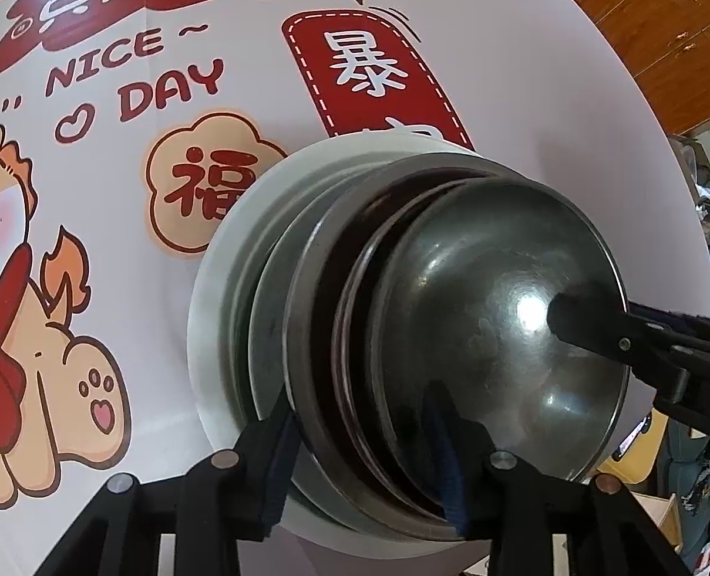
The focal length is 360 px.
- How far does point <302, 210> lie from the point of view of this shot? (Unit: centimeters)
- 16.4 centimeters.
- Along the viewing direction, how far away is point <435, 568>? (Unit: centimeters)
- 16.3 centimeters.
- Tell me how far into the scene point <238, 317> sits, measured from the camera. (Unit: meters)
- 0.149 meters.
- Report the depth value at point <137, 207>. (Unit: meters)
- 0.161 meters.
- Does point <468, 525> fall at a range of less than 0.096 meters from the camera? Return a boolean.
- True
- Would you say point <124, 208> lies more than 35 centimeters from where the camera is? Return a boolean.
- False
